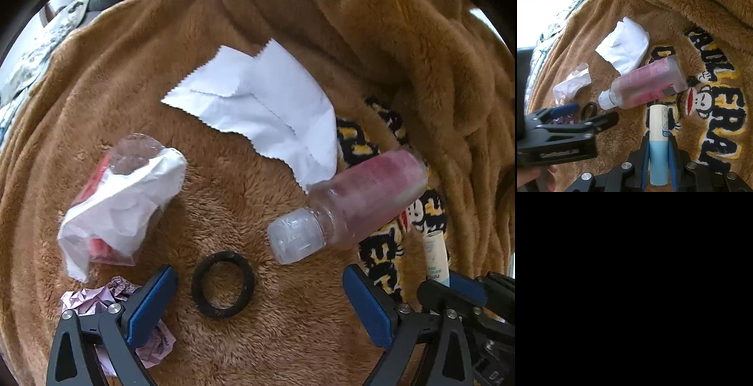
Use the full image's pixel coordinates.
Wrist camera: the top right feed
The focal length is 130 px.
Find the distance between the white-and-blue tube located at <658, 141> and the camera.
10.4 cm
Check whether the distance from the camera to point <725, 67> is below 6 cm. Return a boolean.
False
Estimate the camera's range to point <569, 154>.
9.7 cm
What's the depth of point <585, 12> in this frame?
35.9 cm
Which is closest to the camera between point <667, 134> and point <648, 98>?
Point <667, 134>
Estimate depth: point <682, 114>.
14.7 cm
